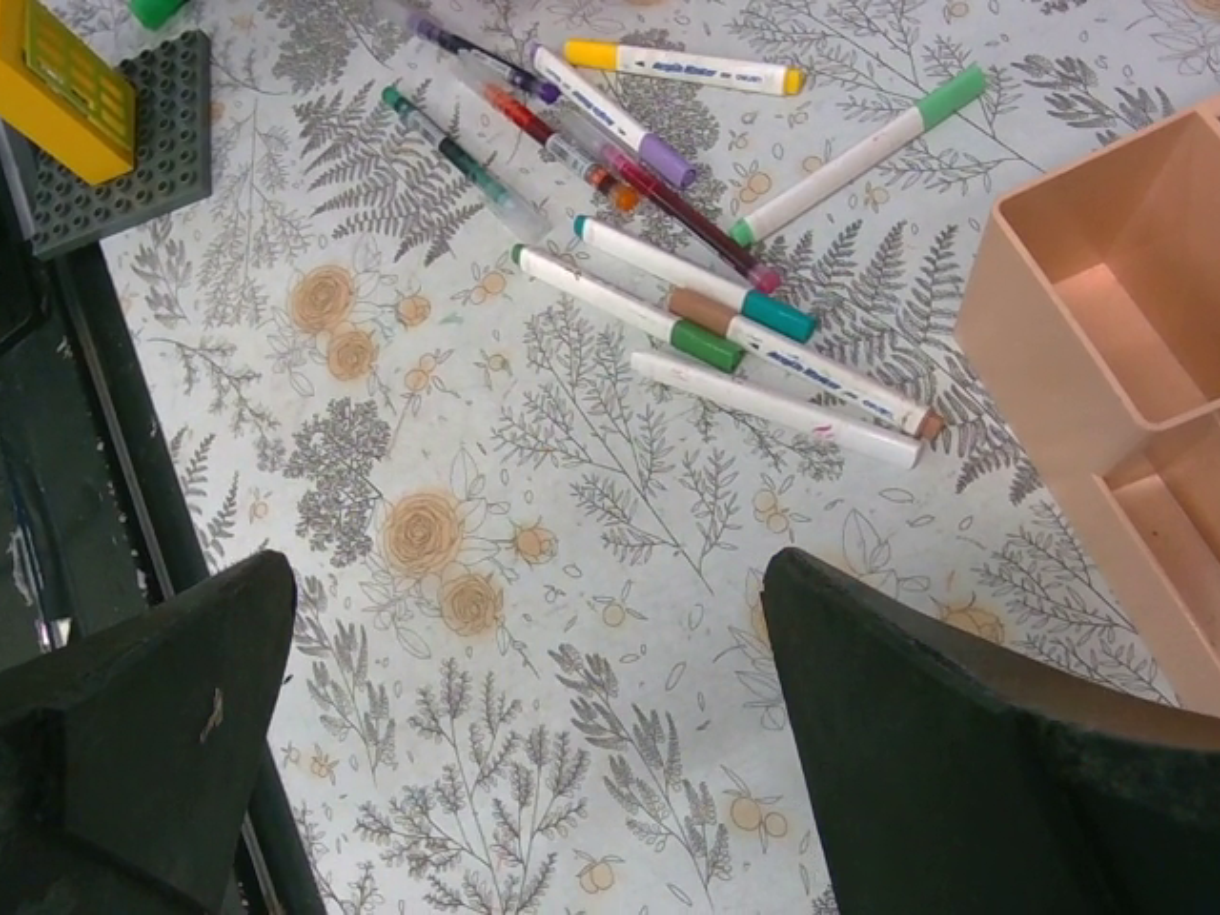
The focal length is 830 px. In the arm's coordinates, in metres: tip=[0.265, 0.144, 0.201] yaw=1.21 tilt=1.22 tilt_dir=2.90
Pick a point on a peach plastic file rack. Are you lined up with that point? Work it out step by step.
Peach plastic file rack: pixel (1144, 325)
Where the gripper would land if lowered vertically: (691, 666)
Offset right in the picture ≈ 0.178 m
Offset up in the picture ≈ 0.117 m
Picture right, in the arm's axes = (cos(yaw), sin(yaw)) = (cos(1.21), sin(1.21)) = (0.353, 0.936)
Picture up, in the arm's axes = (-sin(yaw), cos(yaw)) = (-0.936, 0.353)
Move = offset right × picture right + offset up × picture up = 0.178 × (0.353, 0.936) + 0.117 × (-0.936, 0.353) = (-0.047, 0.208) m
Target = tip + move = (0.265, 0.144) + (-0.047, 0.208) = (0.218, 0.352) m
Distance to move = √((-0.047)² + 0.208²) = 0.213 m
Lined up (within 0.02 m)? 0.213 ≥ 0.02, so no
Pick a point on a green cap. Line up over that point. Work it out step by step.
Green cap: pixel (694, 342)
Where the gripper would land if lowered vertically: (691, 666)
Offset right in the picture ≈ 0.012 m
Offset up in the picture ≈ 0.135 m
Picture right, in the arm's axes = (cos(yaw), sin(yaw)) = (cos(1.21), sin(1.21)) = (0.353, 0.936)
Picture up, in the arm's axes = (-sin(yaw), cos(yaw)) = (-0.936, 0.353)
Move = offset right × picture right + offset up × picture up = 0.012 × (0.353, 0.936) + 0.135 × (-0.936, 0.353) = (-0.122, 0.059) m
Target = tip + move = (0.265, 0.144) + (-0.122, 0.059) = (0.143, 0.203) m
Distance to move = √((-0.122)² + 0.059²) = 0.136 m
Already lined up (within 0.02 m)? 0.136 ≥ 0.02, so no
